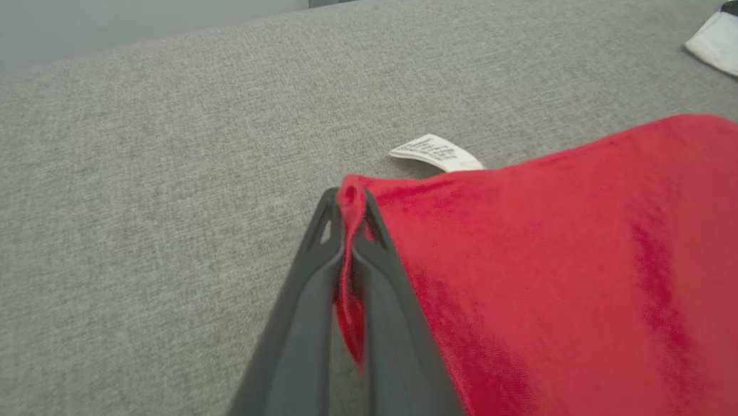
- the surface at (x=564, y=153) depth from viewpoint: 15 centimeters
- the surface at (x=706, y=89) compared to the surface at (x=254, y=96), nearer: the surface at (x=254, y=96)
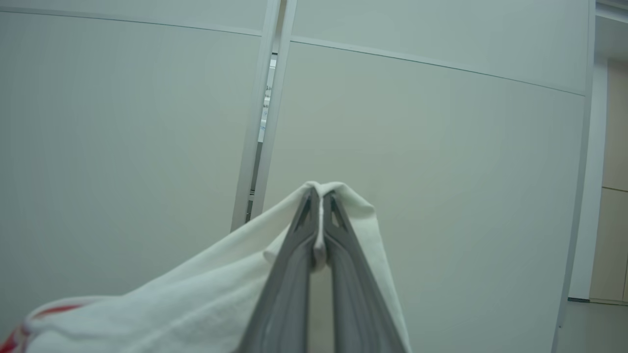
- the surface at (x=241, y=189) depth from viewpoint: 60 centimeters
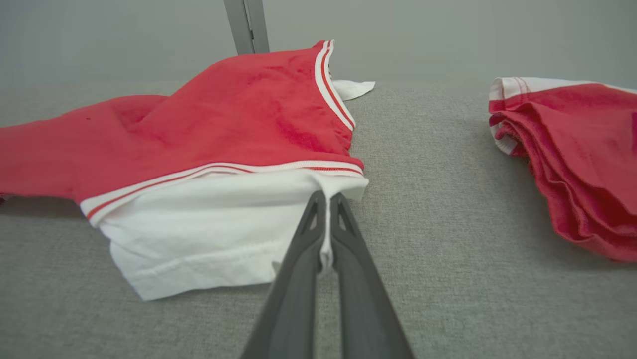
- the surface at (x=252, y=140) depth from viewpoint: 19 centimeters
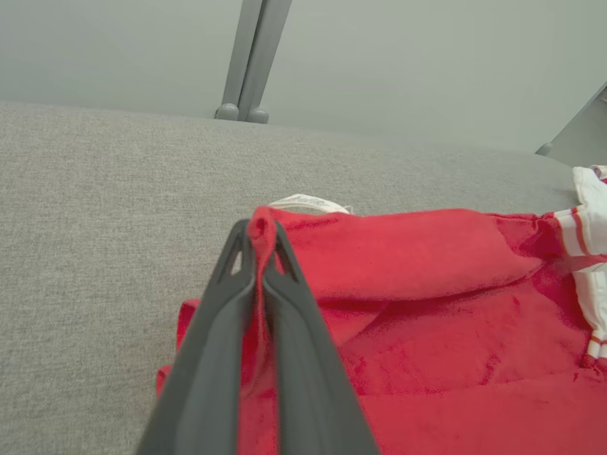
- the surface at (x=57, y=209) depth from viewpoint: 19 centimeters
